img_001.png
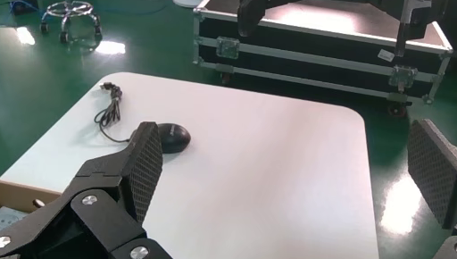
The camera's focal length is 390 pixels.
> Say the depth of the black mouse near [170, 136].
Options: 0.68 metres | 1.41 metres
0.68 metres
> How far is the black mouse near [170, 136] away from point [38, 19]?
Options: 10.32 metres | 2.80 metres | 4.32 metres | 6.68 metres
2.80 metres
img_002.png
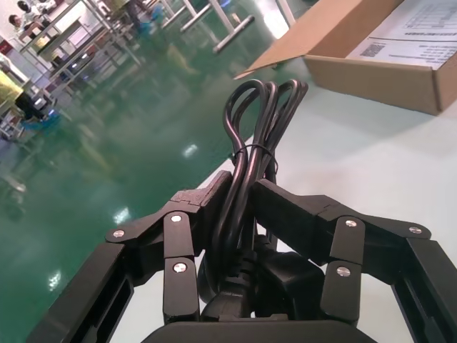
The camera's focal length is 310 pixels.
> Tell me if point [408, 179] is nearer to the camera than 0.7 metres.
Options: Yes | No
Yes
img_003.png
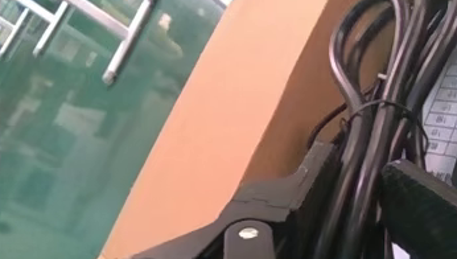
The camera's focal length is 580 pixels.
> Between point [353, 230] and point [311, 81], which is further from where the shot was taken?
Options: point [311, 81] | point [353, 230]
point [311, 81]
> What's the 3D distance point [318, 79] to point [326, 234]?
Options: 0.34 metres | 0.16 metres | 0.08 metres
0.16 metres
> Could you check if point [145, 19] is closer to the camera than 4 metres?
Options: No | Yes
Yes
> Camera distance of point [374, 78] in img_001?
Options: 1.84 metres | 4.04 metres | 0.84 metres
1.84 metres
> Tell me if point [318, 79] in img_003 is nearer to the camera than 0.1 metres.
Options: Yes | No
No
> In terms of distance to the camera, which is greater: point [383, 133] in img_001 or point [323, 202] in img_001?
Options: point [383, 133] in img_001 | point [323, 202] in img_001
point [383, 133] in img_001
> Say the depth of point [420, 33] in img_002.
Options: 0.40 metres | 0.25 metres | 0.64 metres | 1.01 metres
0.40 metres
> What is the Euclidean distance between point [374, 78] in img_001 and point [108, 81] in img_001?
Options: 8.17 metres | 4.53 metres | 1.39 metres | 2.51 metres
1.39 metres
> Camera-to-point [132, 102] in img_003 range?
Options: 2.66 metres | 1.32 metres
2.66 metres
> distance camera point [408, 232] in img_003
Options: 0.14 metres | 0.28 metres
0.14 metres
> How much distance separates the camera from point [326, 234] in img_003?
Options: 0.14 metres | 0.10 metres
0.14 metres
